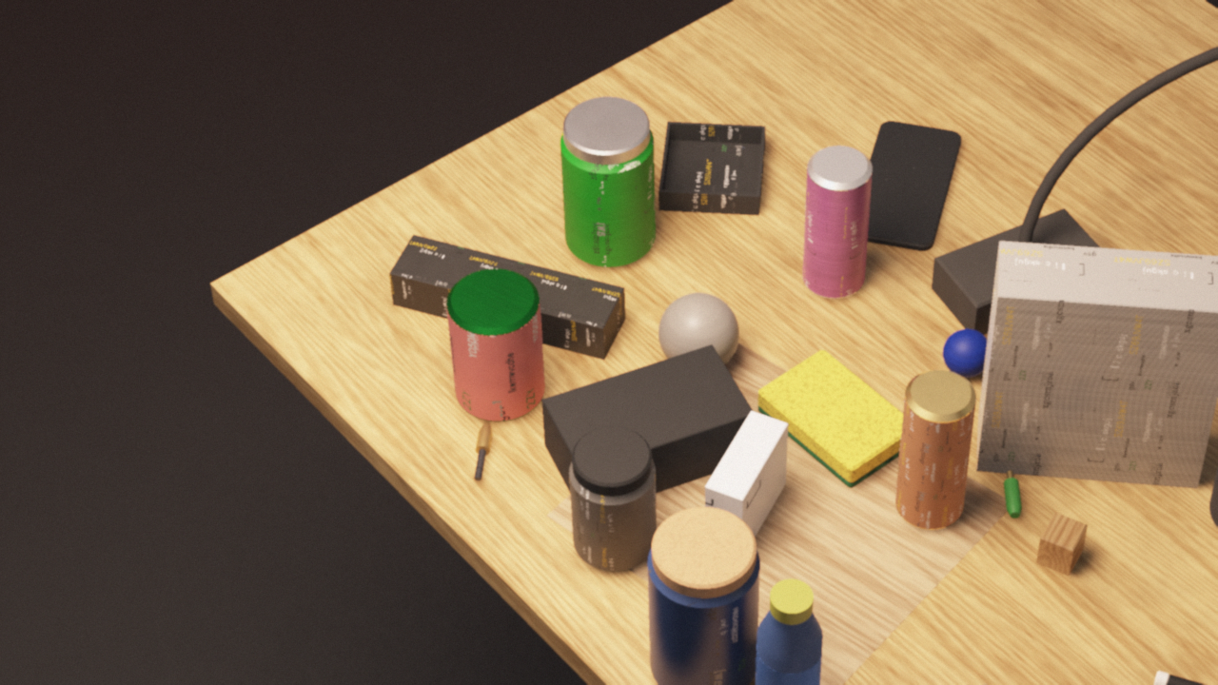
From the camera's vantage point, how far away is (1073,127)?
2.29 metres

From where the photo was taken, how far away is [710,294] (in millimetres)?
2073

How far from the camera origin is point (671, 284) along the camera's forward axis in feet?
7.10

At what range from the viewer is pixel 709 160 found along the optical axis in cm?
226.6

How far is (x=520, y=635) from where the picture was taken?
9.697 ft

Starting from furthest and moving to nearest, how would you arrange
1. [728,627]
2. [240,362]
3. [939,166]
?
[240,362] → [939,166] → [728,627]

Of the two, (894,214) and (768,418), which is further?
(894,214)

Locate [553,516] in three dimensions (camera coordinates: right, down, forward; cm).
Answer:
(-4.4, 13.7, 199.1)

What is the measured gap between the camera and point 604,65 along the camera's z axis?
3.65 m

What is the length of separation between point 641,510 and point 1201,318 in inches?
17.20

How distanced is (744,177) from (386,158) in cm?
135.5

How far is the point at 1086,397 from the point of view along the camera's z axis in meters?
1.93

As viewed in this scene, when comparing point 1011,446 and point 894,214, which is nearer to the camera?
point 1011,446

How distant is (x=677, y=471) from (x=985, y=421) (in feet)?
0.80

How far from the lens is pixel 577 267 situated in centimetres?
218.1

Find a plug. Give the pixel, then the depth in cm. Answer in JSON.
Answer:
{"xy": [482, 449], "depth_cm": 202.9}

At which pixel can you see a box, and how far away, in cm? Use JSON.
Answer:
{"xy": [1100, 364], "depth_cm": 190.6}

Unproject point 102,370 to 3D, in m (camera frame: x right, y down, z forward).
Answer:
(-0.653, 0.036, 3.264)

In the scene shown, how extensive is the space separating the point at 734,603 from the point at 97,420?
1608mm
